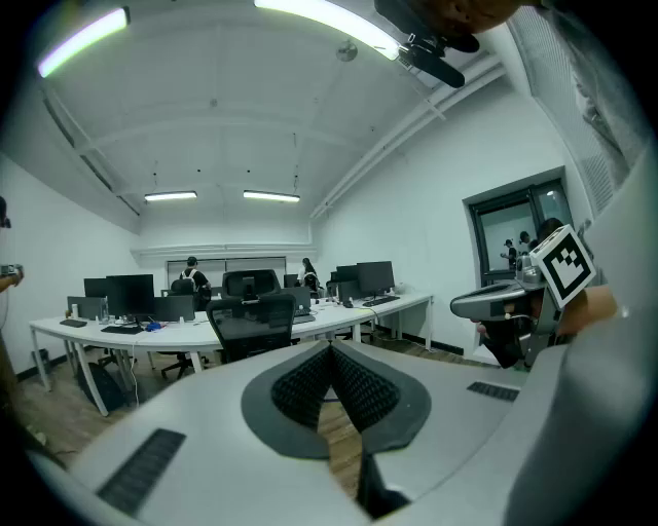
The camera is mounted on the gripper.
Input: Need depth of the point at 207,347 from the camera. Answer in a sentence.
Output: Seen from the camera, the point at 207,347 lies at a depth of 0.75 m.
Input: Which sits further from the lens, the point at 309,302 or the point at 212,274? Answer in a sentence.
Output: Of the point at 212,274 and the point at 309,302, the one with the larger depth is the point at 212,274.
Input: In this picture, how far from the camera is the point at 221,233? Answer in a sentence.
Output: The point at 221,233 lies at roughly 3.65 m from the camera.
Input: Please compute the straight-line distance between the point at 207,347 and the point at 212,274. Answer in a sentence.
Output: The actual distance between the point at 207,347 and the point at 212,274 is close to 3.98 m.
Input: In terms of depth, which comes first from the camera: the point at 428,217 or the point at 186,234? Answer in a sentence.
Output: Of the point at 428,217 and the point at 186,234, the one in front from the camera's view is the point at 428,217.
